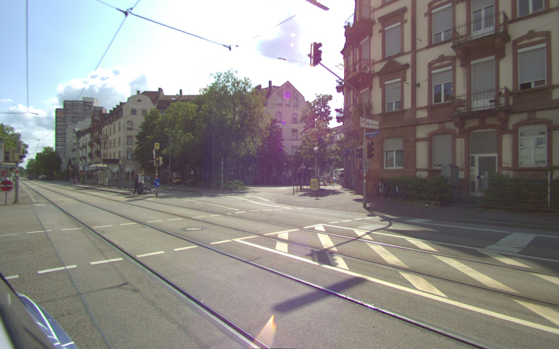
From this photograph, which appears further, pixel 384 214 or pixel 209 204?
pixel 209 204

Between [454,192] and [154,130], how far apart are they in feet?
159

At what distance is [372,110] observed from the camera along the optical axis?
20284 mm

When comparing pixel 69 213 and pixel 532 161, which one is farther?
pixel 532 161

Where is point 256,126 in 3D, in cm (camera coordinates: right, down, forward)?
(-212, -516, 3260)

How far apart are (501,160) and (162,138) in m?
41.9

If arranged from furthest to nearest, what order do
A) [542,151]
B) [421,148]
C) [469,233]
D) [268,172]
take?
[268,172] > [421,148] > [542,151] > [469,233]

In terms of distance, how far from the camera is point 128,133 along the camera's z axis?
222 ft

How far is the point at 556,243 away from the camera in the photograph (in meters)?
6.29

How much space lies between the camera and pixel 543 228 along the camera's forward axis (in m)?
8.37

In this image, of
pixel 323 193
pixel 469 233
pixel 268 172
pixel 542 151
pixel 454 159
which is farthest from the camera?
pixel 268 172

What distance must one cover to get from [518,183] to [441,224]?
203 inches

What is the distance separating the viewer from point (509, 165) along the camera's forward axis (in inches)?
581

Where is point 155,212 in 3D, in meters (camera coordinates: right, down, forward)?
(-4.87, 1.54, 11.86)

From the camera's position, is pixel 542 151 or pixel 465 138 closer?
pixel 542 151

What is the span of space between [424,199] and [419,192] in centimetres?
59

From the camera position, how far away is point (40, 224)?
857 cm

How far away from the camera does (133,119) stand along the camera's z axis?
68.0 meters

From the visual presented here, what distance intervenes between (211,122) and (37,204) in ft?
57.6

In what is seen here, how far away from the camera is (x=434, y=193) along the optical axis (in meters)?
13.9

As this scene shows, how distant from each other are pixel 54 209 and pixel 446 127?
20.7m

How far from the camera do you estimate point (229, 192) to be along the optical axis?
85.2 ft

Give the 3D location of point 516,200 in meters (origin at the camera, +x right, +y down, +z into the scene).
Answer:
(9.27, 1.01, 11.13)
